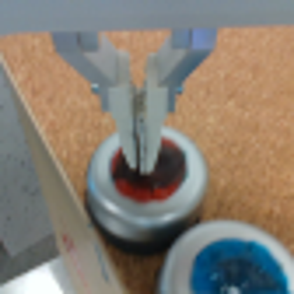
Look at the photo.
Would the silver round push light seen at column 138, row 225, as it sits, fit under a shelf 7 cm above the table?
yes
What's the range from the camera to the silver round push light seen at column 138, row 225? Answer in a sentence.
It's about 18.7 cm away.
